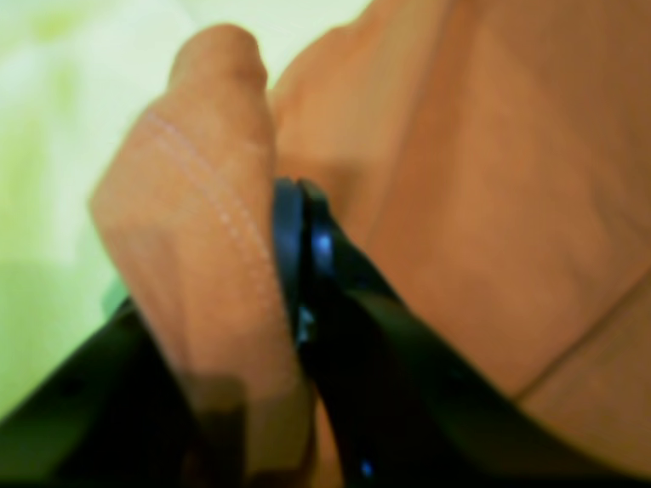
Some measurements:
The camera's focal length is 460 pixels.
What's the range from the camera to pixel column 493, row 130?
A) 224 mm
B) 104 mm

A) 224 mm

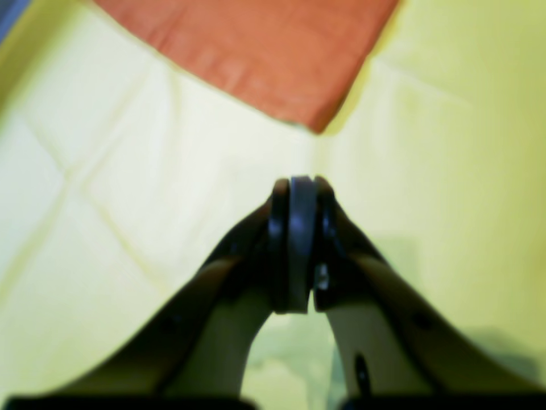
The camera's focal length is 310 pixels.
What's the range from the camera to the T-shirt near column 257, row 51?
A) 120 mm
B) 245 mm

B) 245 mm

